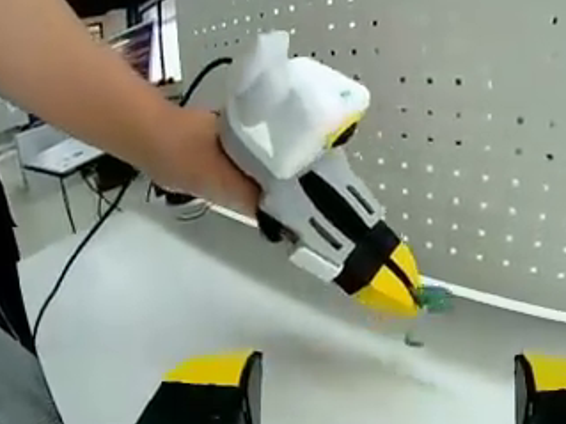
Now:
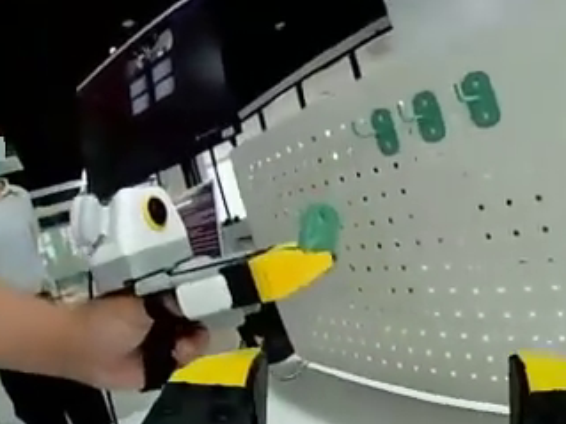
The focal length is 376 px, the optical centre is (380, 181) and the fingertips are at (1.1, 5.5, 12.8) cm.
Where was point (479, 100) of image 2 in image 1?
out of view
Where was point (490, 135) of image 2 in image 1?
out of view
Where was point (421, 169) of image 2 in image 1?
[354, 8]
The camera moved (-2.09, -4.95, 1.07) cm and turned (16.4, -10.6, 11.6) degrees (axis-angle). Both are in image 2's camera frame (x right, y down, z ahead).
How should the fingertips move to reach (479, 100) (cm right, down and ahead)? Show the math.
Match in image 1: out of view, so can't triangulate
Depth by eye ≈ 28.7 cm
Right of the camera ≈ 7.9 cm
Down from the camera ≈ -6.4 cm
From the fingertips = (right, down, depth) - fingertips = (7.9, -6.4, 28.7) - (1.1, 5.5, 12.8) = (6.8, -11.9, 15.9) cm
If I closed now, would that point be between the fingertips? no
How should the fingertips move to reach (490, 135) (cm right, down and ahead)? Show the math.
Match in image 1: out of view, so can't triangulate
Depth by eye ≈ 28.9 cm
Right of the camera ≈ 8.7 cm
Down from the camera ≈ -3.6 cm
From the fingertips = (right, down, depth) - fingertips = (8.7, -3.6, 28.9) - (1.1, 5.5, 12.8) = (7.6, -9.1, 16.1) cm
If I closed now, would that point be between the fingertips? no
